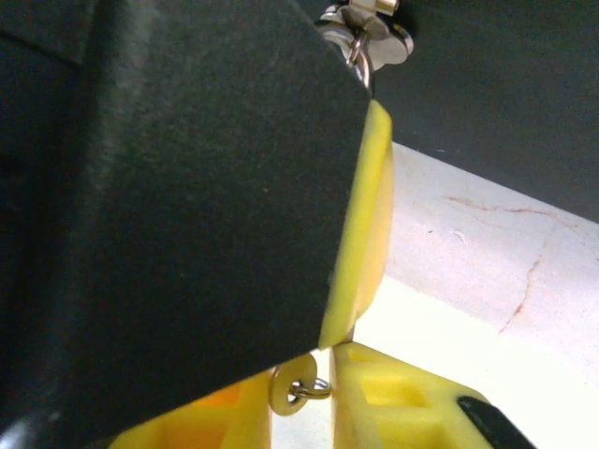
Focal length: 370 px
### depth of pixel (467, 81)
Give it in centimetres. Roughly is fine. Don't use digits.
ten centimetres

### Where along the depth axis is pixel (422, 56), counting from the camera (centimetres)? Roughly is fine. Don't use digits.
ten centimetres

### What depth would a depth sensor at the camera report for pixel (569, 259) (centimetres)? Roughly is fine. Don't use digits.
twelve centimetres

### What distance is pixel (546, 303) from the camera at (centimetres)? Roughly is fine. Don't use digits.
twelve centimetres

